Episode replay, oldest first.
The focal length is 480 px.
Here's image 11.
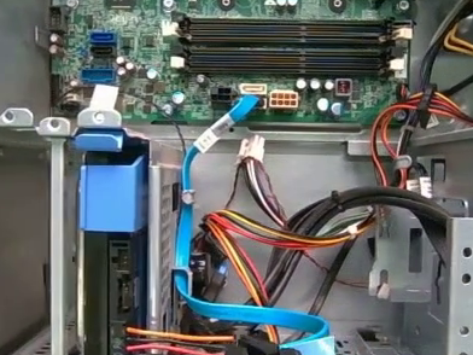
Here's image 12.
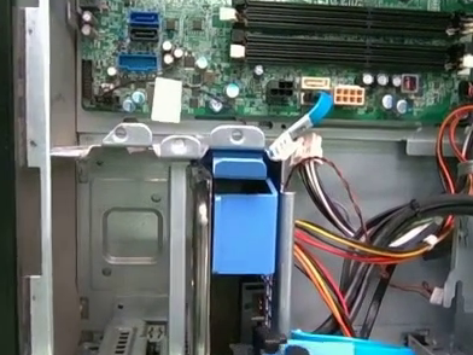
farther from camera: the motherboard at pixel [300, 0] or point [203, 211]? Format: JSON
{"result": "motherboard at pixel [300, 0]"}
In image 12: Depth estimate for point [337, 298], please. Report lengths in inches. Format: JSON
{"result_in": 10}
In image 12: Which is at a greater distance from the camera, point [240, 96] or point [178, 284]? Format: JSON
{"result": "point [240, 96]"}
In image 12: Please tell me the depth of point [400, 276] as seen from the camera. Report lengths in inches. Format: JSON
{"result_in": 13}
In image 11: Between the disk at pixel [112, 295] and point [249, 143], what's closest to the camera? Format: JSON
{"result": "disk at pixel [112, 295]"}
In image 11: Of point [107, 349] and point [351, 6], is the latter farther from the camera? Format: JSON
{"result": true}
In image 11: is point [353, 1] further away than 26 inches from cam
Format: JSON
{"result": false}
